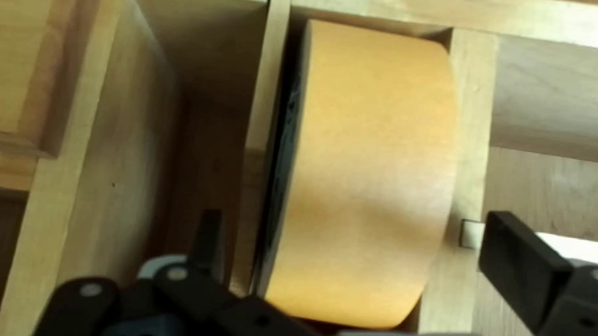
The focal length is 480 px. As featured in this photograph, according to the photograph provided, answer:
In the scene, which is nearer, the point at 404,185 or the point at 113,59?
the point at 404,185

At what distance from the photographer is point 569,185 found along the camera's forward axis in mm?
328

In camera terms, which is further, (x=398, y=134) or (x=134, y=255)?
(x=134, y=255)

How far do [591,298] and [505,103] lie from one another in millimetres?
162

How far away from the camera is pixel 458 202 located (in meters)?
0.179

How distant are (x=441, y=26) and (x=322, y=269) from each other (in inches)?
4.14

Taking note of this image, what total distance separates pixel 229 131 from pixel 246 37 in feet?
0.356

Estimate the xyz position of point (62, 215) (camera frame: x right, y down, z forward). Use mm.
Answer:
(-83, 17, 163)

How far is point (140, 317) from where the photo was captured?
107 mm

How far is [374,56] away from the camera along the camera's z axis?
0.172 m

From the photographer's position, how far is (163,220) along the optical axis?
0.287 m

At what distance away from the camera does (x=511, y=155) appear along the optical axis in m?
0.328

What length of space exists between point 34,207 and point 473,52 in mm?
172

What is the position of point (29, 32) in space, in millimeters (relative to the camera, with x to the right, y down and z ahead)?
(-93, -47, 159)

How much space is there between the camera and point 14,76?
15.6cm

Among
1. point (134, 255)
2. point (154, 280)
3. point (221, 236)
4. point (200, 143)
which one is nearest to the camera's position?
point (154, 280)

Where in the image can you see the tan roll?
(367, 179)

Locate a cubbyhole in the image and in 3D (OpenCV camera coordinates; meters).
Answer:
[472, 88], at (0.065, -0.030, 0.188)

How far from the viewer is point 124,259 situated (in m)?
0.226
